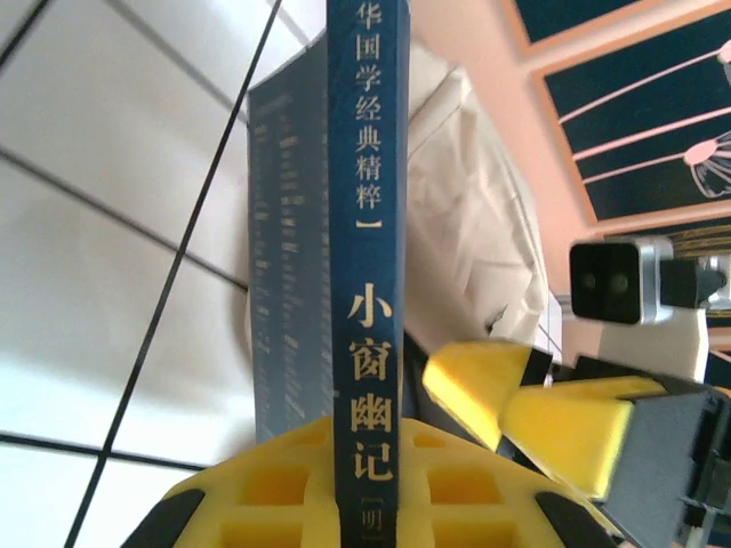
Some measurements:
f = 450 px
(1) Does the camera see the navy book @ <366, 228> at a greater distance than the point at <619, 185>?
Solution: no
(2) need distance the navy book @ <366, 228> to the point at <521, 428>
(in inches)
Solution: 5.1
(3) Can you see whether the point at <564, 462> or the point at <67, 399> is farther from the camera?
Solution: point at <67, 399>
